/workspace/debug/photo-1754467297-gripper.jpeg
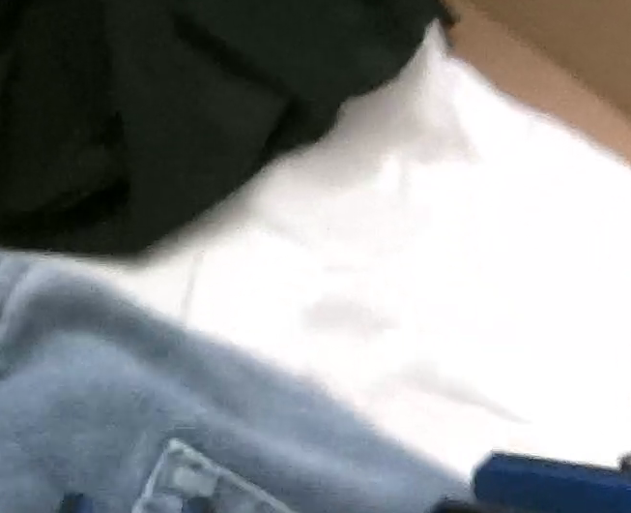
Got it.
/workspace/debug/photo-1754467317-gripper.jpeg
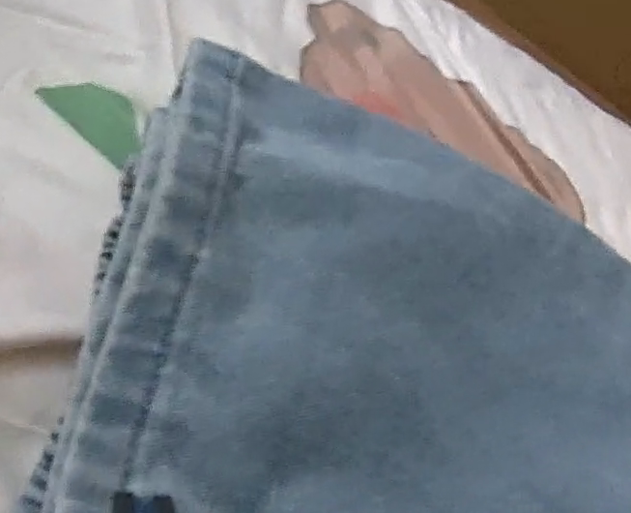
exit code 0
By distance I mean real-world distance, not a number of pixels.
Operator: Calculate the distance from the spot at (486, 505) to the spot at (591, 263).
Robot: 15.4 centimeters
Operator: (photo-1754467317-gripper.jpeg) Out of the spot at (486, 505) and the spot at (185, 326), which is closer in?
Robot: the spot at (185, 326)
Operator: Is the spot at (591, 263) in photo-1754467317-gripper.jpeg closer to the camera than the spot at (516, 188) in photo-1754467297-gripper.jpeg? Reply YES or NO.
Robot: YES
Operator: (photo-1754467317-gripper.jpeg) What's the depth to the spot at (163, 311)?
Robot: 17.8 centimeters
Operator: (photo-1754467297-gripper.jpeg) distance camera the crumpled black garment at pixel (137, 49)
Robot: 26.4 centimeters
